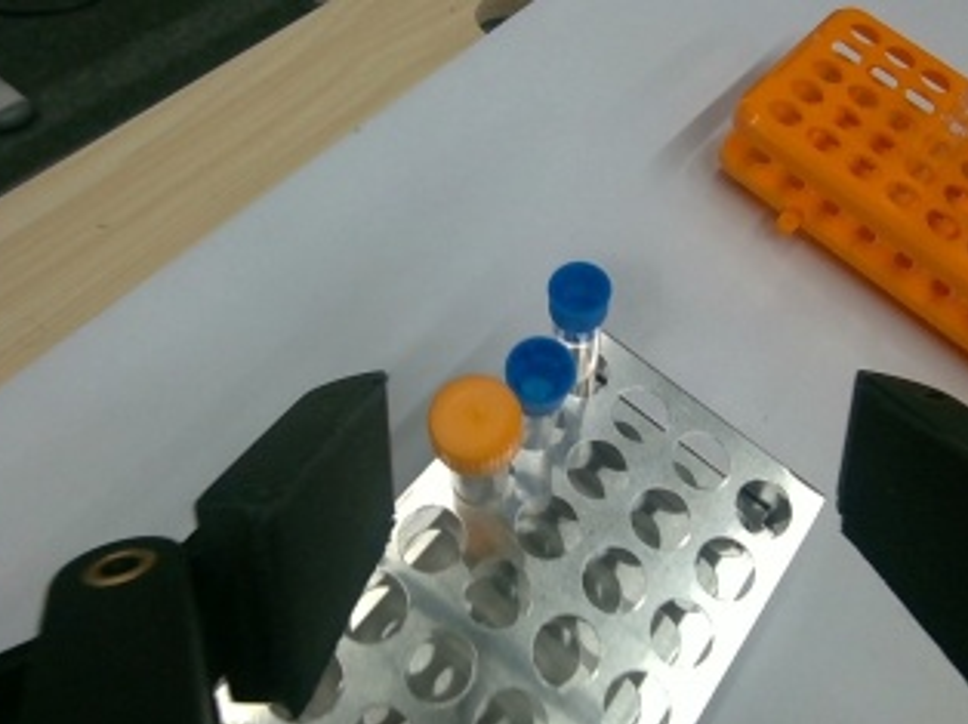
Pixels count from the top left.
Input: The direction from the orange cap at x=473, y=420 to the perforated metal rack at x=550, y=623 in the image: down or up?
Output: down
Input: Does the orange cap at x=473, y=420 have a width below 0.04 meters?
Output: yes
